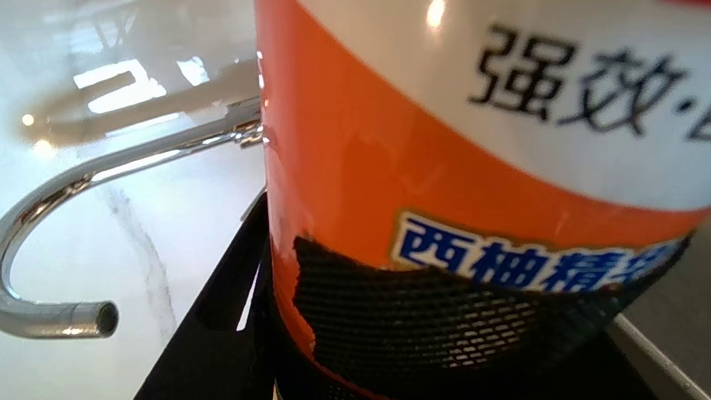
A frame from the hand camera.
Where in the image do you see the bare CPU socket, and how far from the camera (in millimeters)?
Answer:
I can't answer that: there isn't a bare CPU socket in the photo.
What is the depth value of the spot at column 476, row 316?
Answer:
roughly 64 mm
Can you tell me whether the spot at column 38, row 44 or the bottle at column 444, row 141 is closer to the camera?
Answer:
the bottle at column 444, row 141
